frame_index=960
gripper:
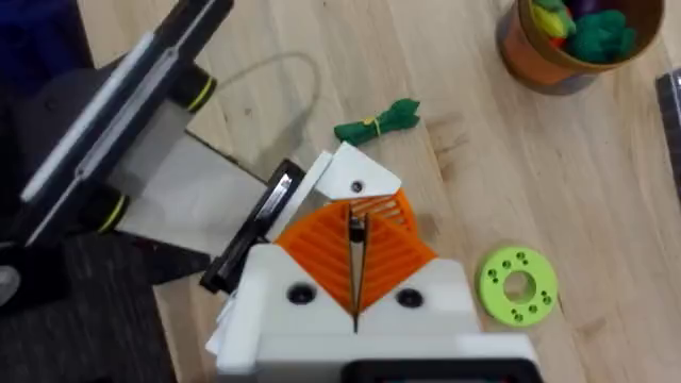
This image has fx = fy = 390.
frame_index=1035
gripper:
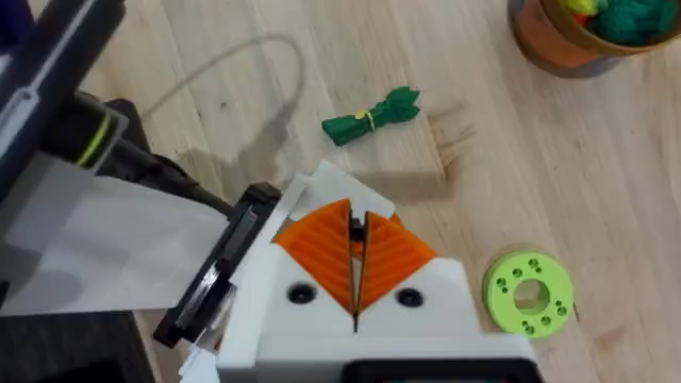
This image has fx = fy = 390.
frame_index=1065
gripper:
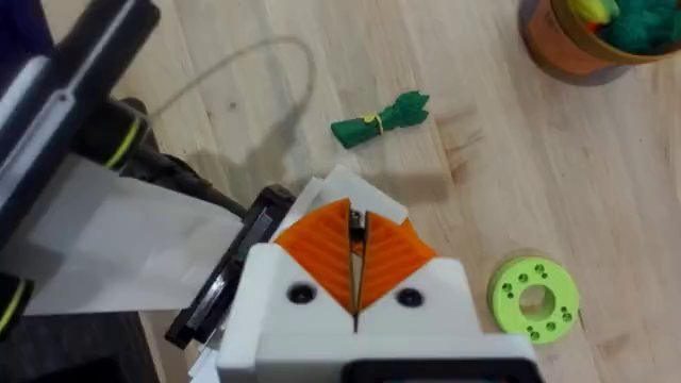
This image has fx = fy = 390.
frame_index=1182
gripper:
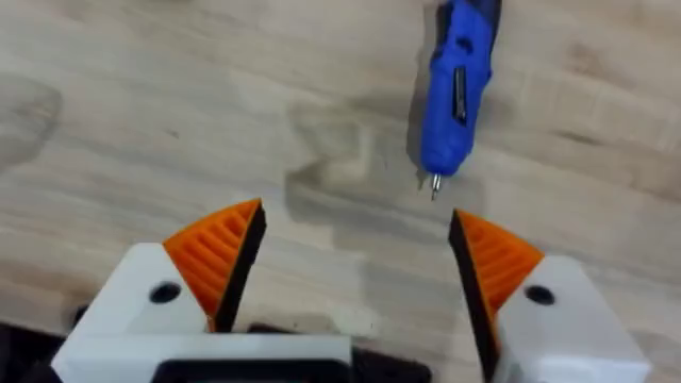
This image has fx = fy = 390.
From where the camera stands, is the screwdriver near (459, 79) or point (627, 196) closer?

the screwdriver near (459, 79)

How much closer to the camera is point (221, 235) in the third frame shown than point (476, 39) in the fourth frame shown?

0.123m

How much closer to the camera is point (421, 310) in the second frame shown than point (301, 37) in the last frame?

0.233m

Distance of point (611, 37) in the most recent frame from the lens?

0.370m

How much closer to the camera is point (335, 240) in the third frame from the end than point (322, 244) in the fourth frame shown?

0.230m

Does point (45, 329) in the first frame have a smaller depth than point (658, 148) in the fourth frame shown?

no

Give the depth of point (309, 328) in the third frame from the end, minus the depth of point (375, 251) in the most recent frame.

-0.277m

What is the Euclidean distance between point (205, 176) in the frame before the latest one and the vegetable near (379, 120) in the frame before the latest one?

0.190m

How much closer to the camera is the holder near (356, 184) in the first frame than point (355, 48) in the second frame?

0.133m

